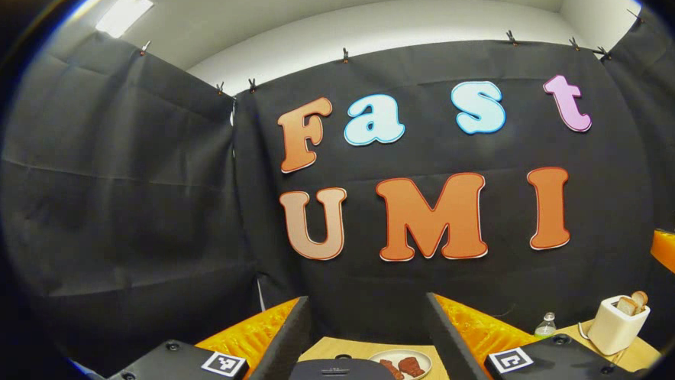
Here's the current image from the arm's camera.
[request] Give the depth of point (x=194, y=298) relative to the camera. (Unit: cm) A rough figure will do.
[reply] It's 72 centimeters away.
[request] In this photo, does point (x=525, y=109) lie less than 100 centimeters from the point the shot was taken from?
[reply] Yep
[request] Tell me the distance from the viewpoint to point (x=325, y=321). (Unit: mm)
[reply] Close to 879 millimeters.
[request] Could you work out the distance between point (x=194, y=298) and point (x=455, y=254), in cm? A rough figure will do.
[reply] Roughly 95 centimeters.
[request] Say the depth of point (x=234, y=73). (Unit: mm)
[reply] It's 1423 millimeters away.
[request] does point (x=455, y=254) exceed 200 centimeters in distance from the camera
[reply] Nope
